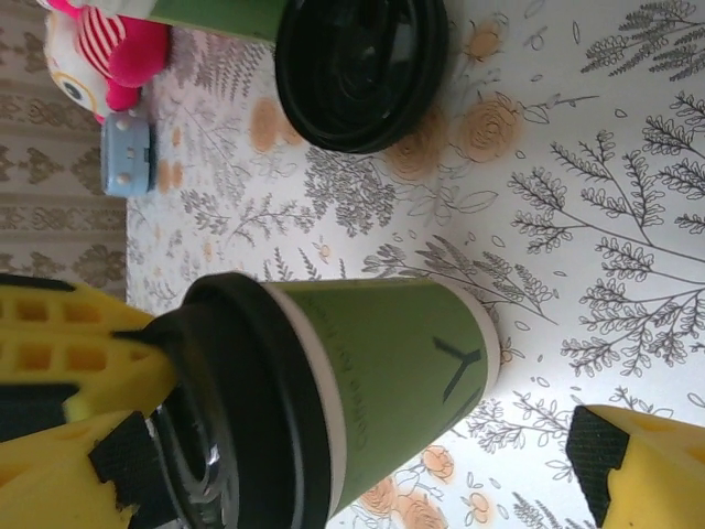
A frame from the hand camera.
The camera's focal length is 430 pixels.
Would pushing the small green paper cup located at column 408, row 364 to the right, as seen from the camera, move it toward the round black lid located at column 237, row 408? no
From the camera's viewpoint, on which side of the small green paper cup located at column 408, row 364 is the round black lid located at column 237, row 408 not located: right or left? right
